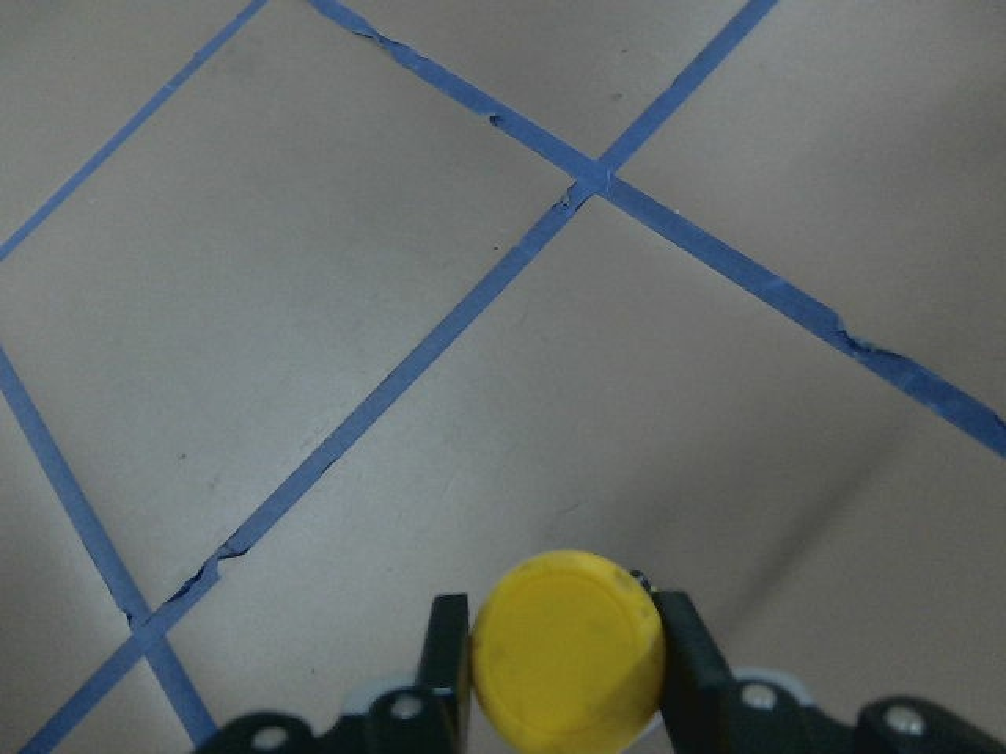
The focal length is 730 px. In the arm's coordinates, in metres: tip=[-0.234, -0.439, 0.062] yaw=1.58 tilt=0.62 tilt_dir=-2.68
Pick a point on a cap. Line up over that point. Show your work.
Cap: pixel (571, 646)
Spot straight below the gripper: (561, 645)
Offset right in the image ≈ 0.007 m
Offset up in the image ≈ -0.002 m
Image right, in the arm's axes = (cos(yaw), sin(yaw)) = (cos(1.58), sin(1.58)) = (-0.009, 1.000)
Image up, in the arm's axes = (-sin(yaw), cos(yaw)) = (-1.000, -0.009)
Move = offset right × image right + offset up × image up = 0.007 × (-0.009, 1.000) + (-0.002) × (-1.000, -0.009) = (0.002, 0.007) m
Goal = tip + move = (-0.234, -0.439) + (0.002, 0.007) = (-0.232, -0.432) m
Length of the move = √(0.002² + 0.007²) = 0.007 m
Already lined up (within 0.02 m)? 0.007 < 0.02, so yes
